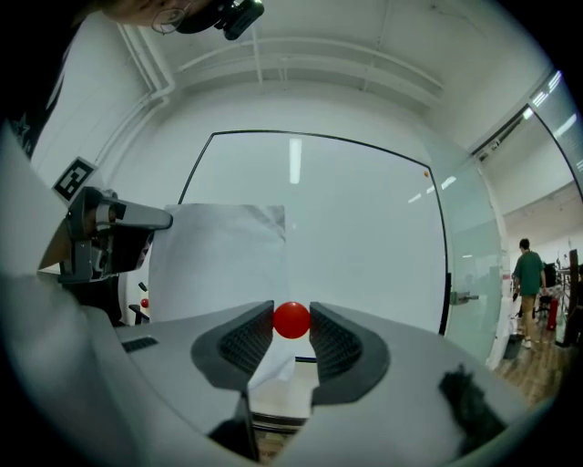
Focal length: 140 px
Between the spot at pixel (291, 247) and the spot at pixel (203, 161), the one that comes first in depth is the spot at pixel (291, 247).
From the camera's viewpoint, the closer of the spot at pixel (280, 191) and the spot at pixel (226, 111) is the spot at pixel (280, 191).
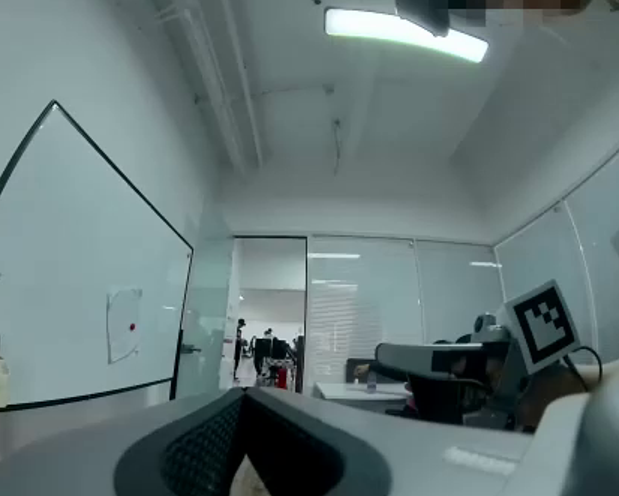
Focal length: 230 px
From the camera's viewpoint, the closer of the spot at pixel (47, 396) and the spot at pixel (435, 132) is the spot at pixel (47, 396).
